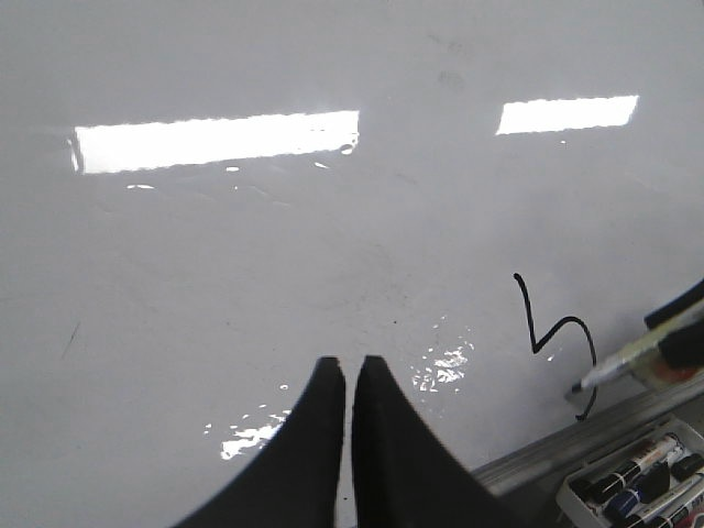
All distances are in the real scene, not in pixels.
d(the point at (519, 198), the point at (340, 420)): 13.2 in
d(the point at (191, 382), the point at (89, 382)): 1.7 in
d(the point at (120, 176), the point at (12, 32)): 3.3 in
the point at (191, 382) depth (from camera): 10.3 in
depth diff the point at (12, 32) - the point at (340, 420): 7.0 in
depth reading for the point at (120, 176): 10.6 in
